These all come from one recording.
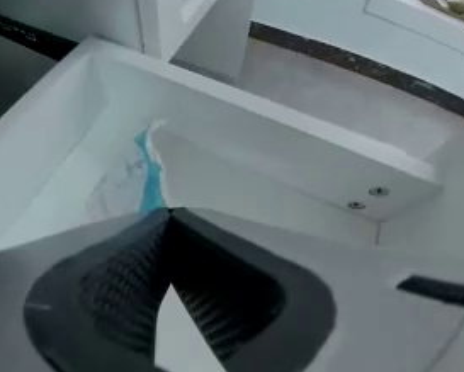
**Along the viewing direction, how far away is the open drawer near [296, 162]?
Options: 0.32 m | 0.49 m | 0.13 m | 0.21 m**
0.21 m

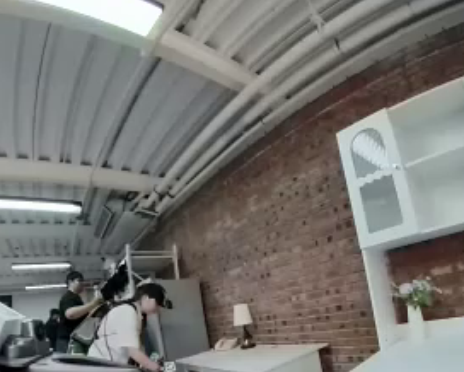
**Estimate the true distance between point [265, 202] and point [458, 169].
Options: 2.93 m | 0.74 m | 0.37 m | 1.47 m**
1.47 m

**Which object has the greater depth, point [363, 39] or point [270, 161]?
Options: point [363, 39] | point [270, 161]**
point [270, 161]

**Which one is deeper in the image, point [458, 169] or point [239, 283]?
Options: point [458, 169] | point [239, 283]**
point [239, 283]

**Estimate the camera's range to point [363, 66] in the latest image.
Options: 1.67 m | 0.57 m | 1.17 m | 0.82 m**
1.67 m

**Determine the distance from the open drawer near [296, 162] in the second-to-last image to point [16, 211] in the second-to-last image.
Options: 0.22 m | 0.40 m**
0.22 m

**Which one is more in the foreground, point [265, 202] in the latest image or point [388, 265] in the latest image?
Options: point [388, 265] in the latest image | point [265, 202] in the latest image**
point [388, 265] in the latest image

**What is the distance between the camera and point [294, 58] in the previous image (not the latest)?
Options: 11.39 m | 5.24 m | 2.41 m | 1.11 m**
1.11 m

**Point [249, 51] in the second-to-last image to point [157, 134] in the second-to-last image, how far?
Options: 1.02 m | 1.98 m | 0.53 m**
1.02 m

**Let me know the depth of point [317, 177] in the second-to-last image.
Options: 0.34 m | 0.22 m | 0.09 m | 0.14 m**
0.22 m

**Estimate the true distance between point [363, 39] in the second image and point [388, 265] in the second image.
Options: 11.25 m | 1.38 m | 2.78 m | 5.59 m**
1.38 m

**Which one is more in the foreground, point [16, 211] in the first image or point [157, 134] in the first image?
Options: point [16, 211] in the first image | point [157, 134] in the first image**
point [16, 211] in the first image

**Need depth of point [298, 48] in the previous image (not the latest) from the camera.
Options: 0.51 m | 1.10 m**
1.10 m

